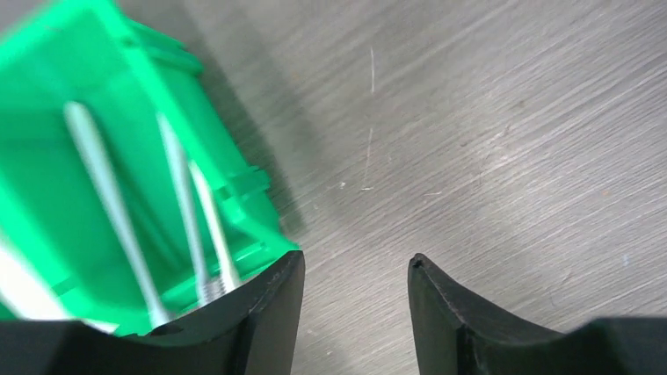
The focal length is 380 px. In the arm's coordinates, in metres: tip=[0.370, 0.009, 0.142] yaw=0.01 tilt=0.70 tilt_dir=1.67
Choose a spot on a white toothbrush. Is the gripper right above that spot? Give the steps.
White toothbrush: pixel (82, 126)
Spot straight below the gripper: (369, 207)
Gap right in the image ≈ -0.201 m
Gap up in the image ≈ 0.058 m
Image right, in the arm's axes = (cos(yaw), sin(yaw)) = (cos(0.01), sin(0.01)) = (1.000, 0.010)
Image up, in the arm's axes = (-sin(yaw), cos(yaw)) = (-0.010, 1.000)
Move = gap right × image right + gap up × image up = -0.201 × (1.000, 0.010) + 0.058 × (-0.010, 1.000) = (-0.202, 0.056) m
Goal = tip + move = (0.370, 0.009) + (-0.202, 0.056) = (0.168, 0.065) m
Length of the move = √((-0.202)² + 0.056²) = 0.210 m
Lined up (within 0.02 m)? 0.210 ≥ 0.02, so no
